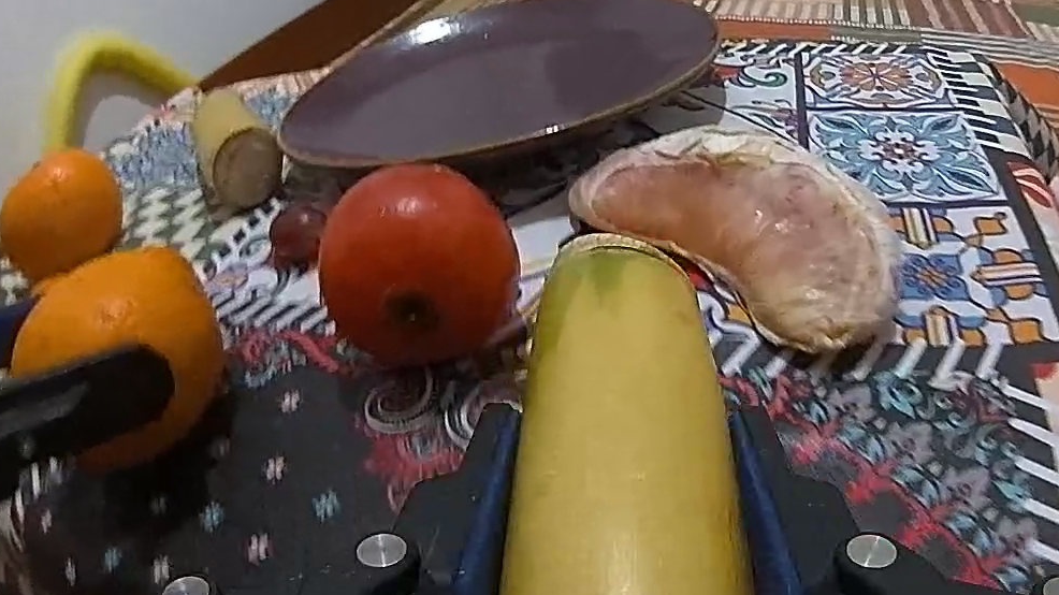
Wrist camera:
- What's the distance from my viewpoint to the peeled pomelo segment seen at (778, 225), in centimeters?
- Depth: 16.7 cm.
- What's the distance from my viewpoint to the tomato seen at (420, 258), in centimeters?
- Depth: 13.9 cm.
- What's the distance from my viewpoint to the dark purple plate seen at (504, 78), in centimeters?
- Depth: 29.9 cm.
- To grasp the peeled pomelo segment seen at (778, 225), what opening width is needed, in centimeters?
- Roughly 4.2 cm.
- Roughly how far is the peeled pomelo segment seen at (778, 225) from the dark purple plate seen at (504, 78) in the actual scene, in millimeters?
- roughly 179 mm
